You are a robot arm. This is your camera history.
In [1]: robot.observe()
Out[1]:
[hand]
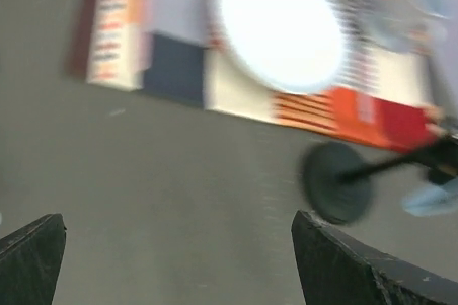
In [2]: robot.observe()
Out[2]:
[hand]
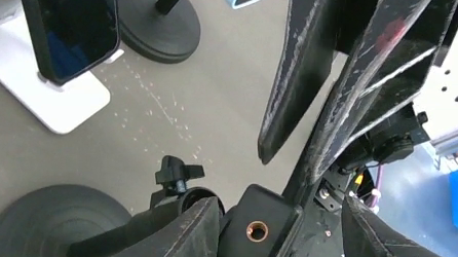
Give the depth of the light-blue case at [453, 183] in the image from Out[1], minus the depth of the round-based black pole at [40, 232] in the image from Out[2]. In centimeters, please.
6.8cm

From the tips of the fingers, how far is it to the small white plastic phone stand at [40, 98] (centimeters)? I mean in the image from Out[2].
26.6cm

